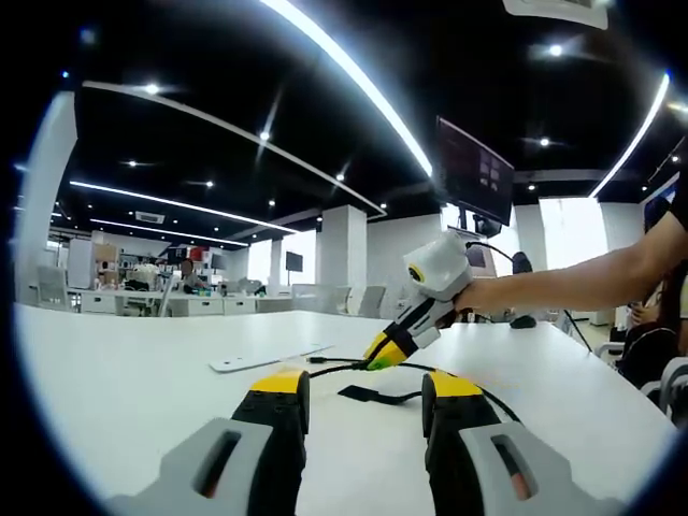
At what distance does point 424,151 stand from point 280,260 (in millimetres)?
4867

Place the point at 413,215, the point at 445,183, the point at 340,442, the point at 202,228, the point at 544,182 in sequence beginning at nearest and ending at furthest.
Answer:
1. the point at 340,442
2. the point at 445,183
3. the point at 544,182
4. the point at 413,215
5. the point at 202,228

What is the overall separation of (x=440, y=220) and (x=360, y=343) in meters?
4.53

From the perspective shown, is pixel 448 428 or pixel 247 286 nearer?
pixel 448 428

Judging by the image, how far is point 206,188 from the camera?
11.716ft

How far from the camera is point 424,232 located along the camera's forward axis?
473.8 cm

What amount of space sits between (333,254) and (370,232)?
134.5cm

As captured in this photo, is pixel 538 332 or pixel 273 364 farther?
pixel 538 332

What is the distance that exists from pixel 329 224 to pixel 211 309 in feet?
10.65

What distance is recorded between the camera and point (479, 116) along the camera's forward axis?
202.2cm

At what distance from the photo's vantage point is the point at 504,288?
0.812 feet

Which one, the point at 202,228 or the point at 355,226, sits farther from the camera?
the point at 202,228

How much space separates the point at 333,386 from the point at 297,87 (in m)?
2.65

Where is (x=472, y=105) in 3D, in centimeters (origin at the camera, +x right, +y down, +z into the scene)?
(125.0, -181.7, 188.5)

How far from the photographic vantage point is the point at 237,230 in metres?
5.84

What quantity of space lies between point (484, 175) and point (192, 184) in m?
4.75

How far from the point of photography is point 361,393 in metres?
0.26

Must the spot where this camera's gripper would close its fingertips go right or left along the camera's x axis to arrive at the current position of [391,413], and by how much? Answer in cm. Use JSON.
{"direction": "right", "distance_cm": 3.4}

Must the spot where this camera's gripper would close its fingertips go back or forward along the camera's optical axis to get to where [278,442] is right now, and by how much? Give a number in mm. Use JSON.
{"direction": "back", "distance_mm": 73}

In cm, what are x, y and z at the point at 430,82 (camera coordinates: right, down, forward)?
(69.0, -186.4, 167.1)

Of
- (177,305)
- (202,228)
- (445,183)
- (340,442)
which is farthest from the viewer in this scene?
(202,228)

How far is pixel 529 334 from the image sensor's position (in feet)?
1.52

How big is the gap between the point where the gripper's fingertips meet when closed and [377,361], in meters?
0.16

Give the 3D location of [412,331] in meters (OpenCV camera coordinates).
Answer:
(0.061, 0.082, 0.268)

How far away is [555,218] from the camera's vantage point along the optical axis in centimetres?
333.1

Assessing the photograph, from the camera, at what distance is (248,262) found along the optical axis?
628.0cm

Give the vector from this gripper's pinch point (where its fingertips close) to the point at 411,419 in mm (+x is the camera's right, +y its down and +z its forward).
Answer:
(53, 109, 67)
